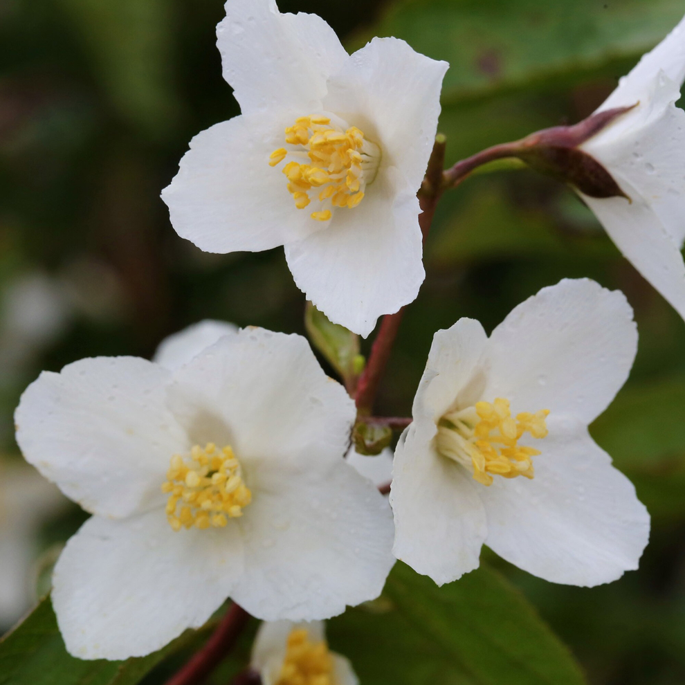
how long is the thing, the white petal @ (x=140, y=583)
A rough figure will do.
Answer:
Probably 18 mm.
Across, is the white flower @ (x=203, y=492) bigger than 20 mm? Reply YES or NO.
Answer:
YES.
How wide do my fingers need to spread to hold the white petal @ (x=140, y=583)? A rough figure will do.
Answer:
Close to 12 mm.
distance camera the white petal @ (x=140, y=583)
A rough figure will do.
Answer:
Around 121 mm.
